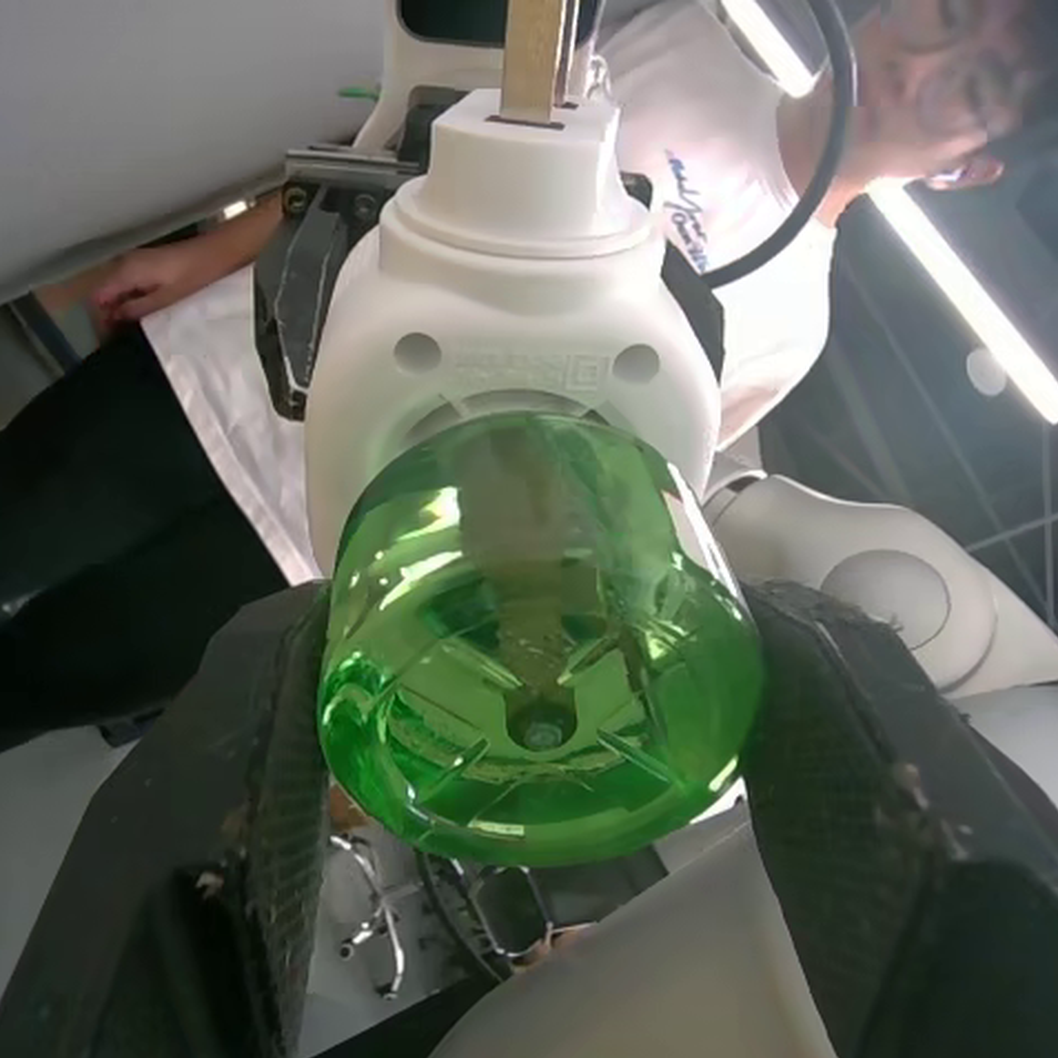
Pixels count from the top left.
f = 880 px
(1) What's the actual width across the green bottle at pixel x=540, y=670? Answer in centimeters. No need to be exact.
Solution: To fit around the green bottle at pixel x=540, y=670, the fingers should spread 4 centimeters.
(2) how far away is the white shirt at pixel x=708, y=187 from the camera in this shot
Answer in centimeters. No need to be exact.
Solution: Looking through the camera, the white shirt at pixel x=708, y=187 is about 87 centimeters away.
